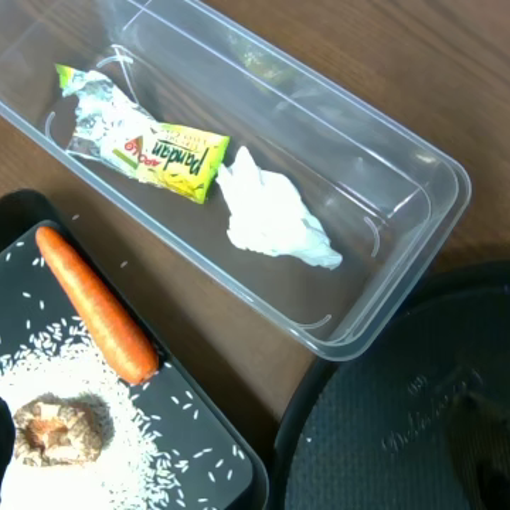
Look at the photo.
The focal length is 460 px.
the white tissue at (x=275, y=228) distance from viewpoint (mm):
315
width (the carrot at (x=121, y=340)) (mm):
26
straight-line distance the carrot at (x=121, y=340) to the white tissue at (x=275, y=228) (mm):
129
